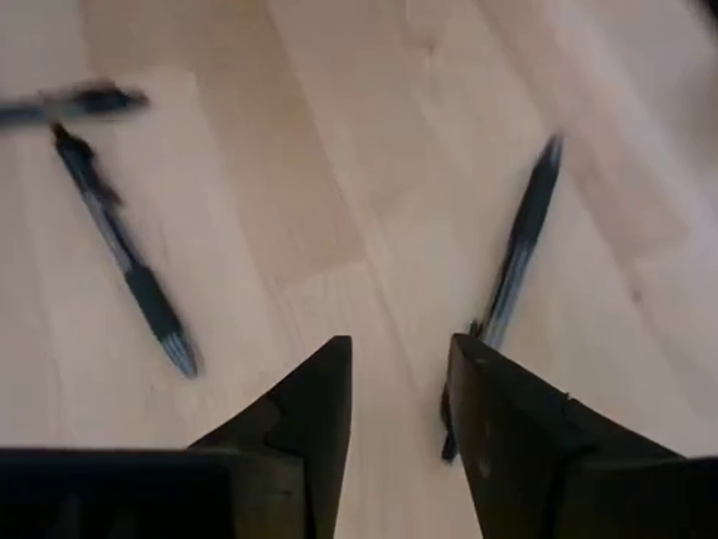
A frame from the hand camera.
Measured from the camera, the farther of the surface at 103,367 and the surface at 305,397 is the surface at 103,367.
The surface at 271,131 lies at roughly twenty-three centimetres from the camera.
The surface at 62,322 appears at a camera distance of twenty-one centimetres.
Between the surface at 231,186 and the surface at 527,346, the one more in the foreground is the surface at 527,346.
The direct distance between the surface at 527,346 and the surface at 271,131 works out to fifteen centimetres.
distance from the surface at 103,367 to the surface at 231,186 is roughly ten centimetres
